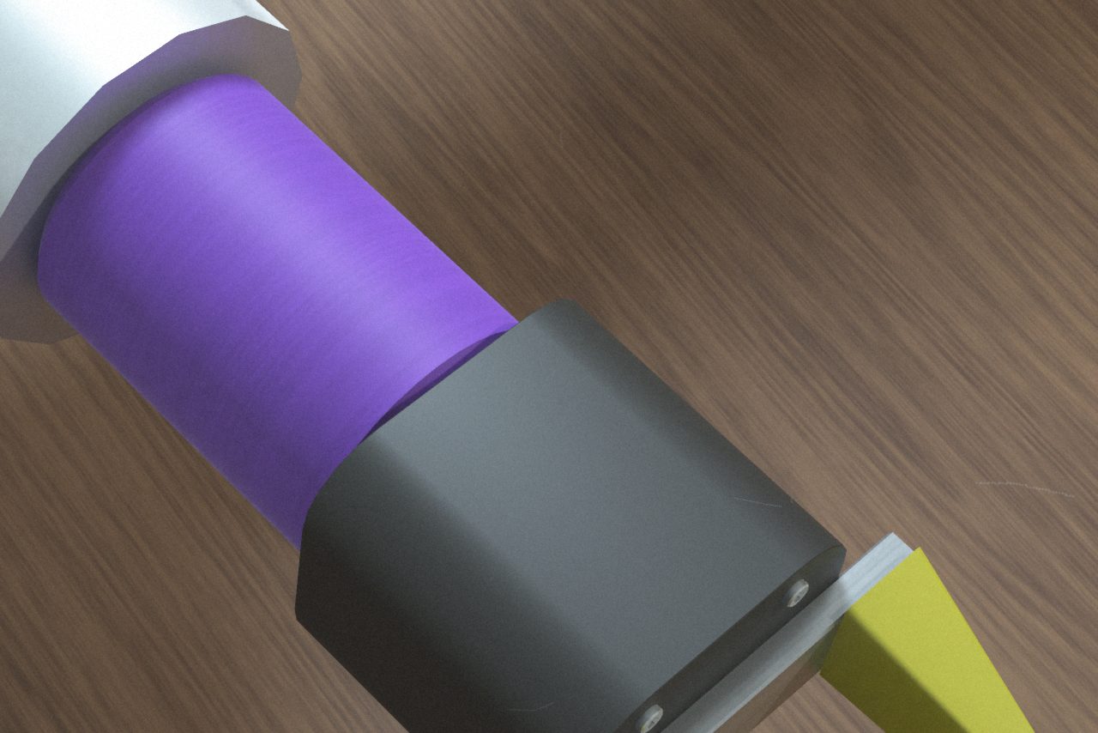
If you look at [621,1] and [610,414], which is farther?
[621,1]

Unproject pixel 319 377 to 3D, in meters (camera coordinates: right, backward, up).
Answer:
(-0.038, -0.500, -0.002)

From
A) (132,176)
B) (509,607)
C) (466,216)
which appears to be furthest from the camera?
(466,216)

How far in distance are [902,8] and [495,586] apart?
0.291 metres

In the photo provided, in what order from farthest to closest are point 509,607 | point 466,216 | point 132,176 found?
1. point 466,216
2. point 132,176
3. point 509,607

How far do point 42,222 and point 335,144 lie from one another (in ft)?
0.588

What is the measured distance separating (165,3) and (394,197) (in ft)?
0.567

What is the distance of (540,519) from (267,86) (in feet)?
0.377

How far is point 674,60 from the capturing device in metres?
0.715

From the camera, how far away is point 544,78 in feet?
2.334

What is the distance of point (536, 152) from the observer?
699 mm

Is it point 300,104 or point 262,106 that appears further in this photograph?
point 300,104

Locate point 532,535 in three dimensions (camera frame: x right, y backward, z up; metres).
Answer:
(-0.003, -0.481, -0.027)

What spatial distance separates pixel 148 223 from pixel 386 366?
0.050 meters

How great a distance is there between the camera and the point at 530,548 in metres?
0.480

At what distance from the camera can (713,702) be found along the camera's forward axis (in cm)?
49.1

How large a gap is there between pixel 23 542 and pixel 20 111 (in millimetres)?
150

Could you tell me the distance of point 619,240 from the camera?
684mm

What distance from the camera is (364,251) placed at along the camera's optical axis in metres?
0.510

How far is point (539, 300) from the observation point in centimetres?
67.4

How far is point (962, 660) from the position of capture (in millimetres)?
499

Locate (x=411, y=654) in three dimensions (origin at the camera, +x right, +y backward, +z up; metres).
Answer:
(-0.022, -0.490, -0.046)

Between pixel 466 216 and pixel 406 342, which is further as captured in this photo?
pixel 466 216
